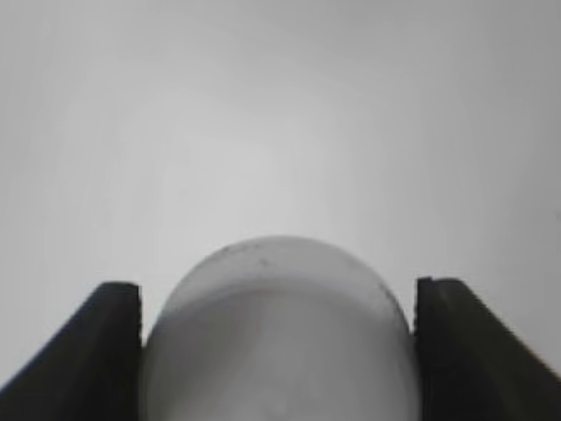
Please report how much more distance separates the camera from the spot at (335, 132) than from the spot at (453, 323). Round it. The spot at (335, 132) is 0.16 metres farther back.
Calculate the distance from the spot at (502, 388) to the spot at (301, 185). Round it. About 0.18 metres, straight-line.
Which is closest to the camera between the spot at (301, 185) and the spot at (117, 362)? The spot at (117, 362), by the look of it.
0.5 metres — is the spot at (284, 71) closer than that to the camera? Yes.
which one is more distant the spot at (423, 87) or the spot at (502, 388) It would be the spot at (423, 87).
